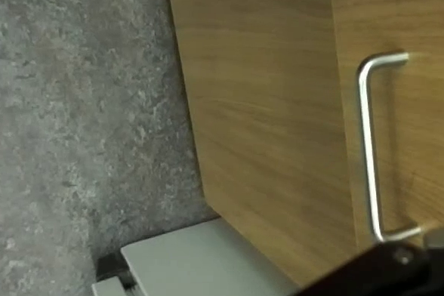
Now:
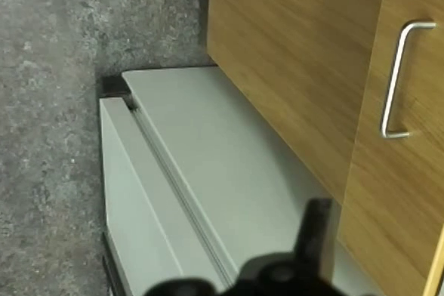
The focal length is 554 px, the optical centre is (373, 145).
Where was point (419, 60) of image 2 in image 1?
[402, 114]
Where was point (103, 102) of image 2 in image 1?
[95, 287]
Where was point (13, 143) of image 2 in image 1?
out of view
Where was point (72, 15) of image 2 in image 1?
[55, 198]
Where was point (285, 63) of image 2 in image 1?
[273, 186]
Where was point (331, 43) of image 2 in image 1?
[310, 142]
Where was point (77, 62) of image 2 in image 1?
[69, 248]
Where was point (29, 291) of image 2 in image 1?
out of view
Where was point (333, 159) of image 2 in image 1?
hidden
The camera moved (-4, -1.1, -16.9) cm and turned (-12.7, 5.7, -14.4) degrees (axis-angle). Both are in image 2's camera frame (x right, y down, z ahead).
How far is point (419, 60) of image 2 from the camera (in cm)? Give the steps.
Match in image 1: (402, 114)
Lens distortion: small
Without the rotation = (402, 114) rotated by (12.7, -5.7, 14.4) degrees = (370, -10)
Disparity in y = -10 - 60 = -70 px
Pixels from centre = -10 - 145 = -155 px
Depth = (focal length × move down - pixels from centre × move ahead) / disparity = (554 × (-1.1) - (-155) × (-16.9)) / (-70) = (-609.4 - 2619.5) / (-70) = -3228.9 / (-70) = 46.1 cm
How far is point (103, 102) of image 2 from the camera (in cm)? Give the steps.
Match in image 1: (95, 287)
Lens distortion: small
Without the rotation = (95, 287) rotated by (12.7, -5.7, 14.4) degrees = (16, 84)
Disparity in x = 16 - 103 = -87 px
Pixels from centre = 16 - 373 = -357 px
Depth = (focal length × move right - pixels from centre × move ahead) / disparity = (554 × (-4) - (-357) × (-16.9)) / (-87) = (-2216 - 6033.3) / (-87) = -8249.3 / (-87) = 94.8 cm
